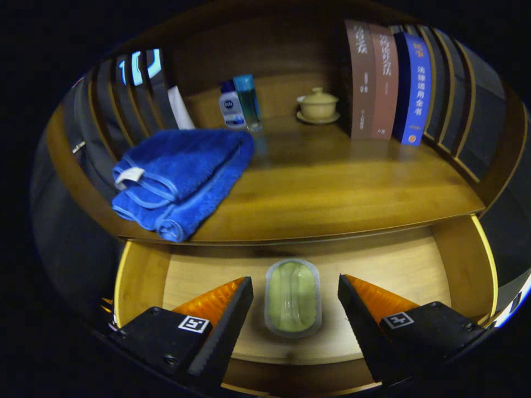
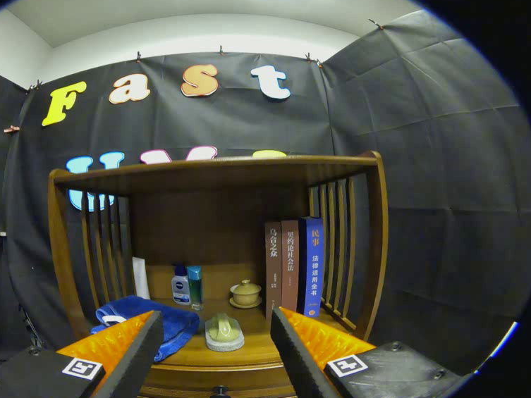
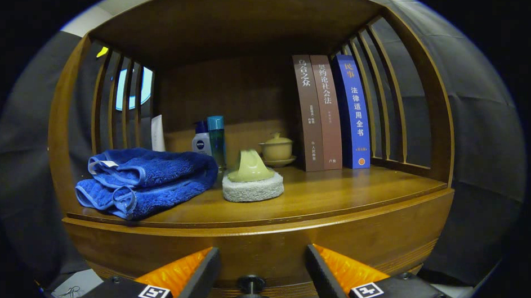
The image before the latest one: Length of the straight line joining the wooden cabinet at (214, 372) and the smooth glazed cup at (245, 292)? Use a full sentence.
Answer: From the wooden cabinet at (214, 372) to the smooth glazed cup at (245, 292) it is 0.275 m.
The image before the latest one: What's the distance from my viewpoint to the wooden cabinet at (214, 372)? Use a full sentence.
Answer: Seen from the camera, the wooden cabinet at (214, 372) lies at a depth of 0.269 m.
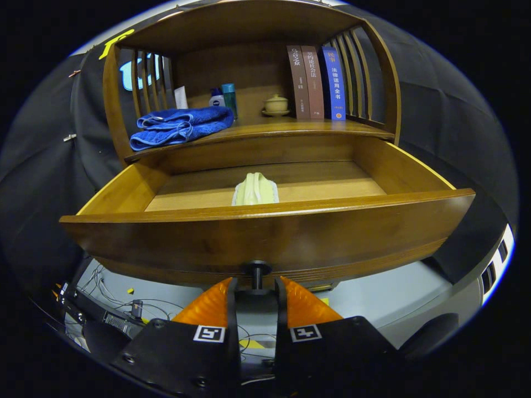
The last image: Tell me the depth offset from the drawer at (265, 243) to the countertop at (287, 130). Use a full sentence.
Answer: The extra depth of the countertop at (287, 130) over the drawer at (265, 243) is 0.136 m.
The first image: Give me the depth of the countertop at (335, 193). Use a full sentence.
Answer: Seen from the camera, the countertop at (335, 193) lies at a depth of 0.179 m.
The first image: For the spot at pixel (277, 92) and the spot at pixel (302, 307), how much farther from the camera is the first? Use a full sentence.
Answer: The depth offset of the spot at pixel (277, 92) relative to the spot at pixel (302, 307) is 0.158 m.
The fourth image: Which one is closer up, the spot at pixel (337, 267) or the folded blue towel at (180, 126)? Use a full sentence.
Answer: Depth-wise, of the spot at pixel (337, 267) and the folded blue towel at (180, 126), the nearer is the spot at pixel (337, 267).
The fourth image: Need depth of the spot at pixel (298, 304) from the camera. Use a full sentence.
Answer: The distance from the camera to the spot at pixel (298, 304) is 0.090 m.
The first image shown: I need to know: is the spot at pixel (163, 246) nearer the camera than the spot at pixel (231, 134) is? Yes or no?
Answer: no
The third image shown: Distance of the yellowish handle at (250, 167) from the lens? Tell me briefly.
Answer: The depth of the yellowish handle at (250, 167) is 0.204 m.
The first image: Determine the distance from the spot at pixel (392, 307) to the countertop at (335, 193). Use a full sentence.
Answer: Taking depth into account, the spot at pixel (392, 307) and the countertop at (335, 193) are 0.139 m apart.
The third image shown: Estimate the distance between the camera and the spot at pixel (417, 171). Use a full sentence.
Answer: The spot at pixel (417, 171) lies at roughly 0.216 m from the camera.
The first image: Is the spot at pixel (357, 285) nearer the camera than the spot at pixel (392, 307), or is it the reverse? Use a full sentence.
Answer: Measured from the camera, the closer of the spot at pixel (357, 285) and the spot at pixel (392, 307) is the spot at pixel (392, 307).
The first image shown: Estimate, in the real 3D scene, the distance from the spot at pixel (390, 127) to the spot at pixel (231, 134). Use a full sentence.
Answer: The real-world distance between the spot at pixel (390, 127) and the spot at pixel (231, 134) is approximately 0.244 m.
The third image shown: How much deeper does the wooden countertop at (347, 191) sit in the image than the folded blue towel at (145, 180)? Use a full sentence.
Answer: The camera's distance to the wooden countertop at (347, 191) is greater than its distance to the folded blue towel at (145, 180) by 0.029 m.
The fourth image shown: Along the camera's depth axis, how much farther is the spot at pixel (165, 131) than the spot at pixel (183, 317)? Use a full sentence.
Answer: Relative to the camera, the spot at pixel (165, 131) is deeper than the spot at pixel (183, 317) by 0.200 m.
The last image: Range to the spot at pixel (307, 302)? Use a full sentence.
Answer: Relative to the camera, the spot at pixel (307, 302) sits at a depth of 0.092 m.
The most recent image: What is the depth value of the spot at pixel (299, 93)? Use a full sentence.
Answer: The spot at pixel (299, 93) is at a depth of 0.371 m.
